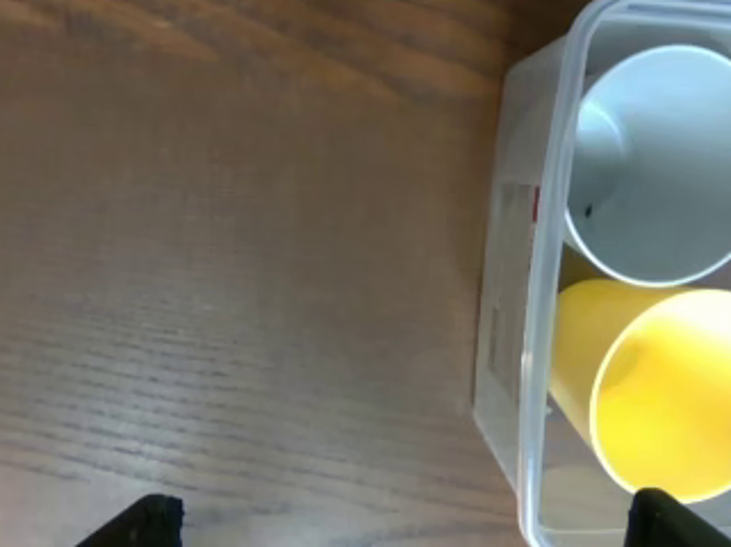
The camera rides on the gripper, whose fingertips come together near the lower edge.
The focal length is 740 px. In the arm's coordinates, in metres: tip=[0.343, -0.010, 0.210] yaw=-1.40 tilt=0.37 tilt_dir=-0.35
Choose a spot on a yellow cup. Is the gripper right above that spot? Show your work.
Yellow cup: at (672, 356)
Spot straight below the gripper: (286, 275)
Gap right in the image ≈ 0.152 m
Gap up in the image ≈ -0.029 m
Image right, in the arm's axes = (cos(yaw), sin(yaw)) = (cos(-1.40), sin(-1.40)) = (0.170, -0.985)
Image up, in the arm's axes = (-sin(yaw), cos(yaw)) = (0.985, 0.170)
Move = gap right * image right + gap up * image up = 0.152 * (0.170, -0.985) + (-0.029) * (0.985, 0.170) = (-0.003, -0.155) m
Goal = tip + move = (0.343, -0.010) + (-0.003, -0.155) = (0.340, -0.165) m
Distance to move = sqrt((-0.003)^2 + (-0.155)^2) = 0.155 m
Lined up (within 0.02 m)? 0.155 >= 0.02, so no
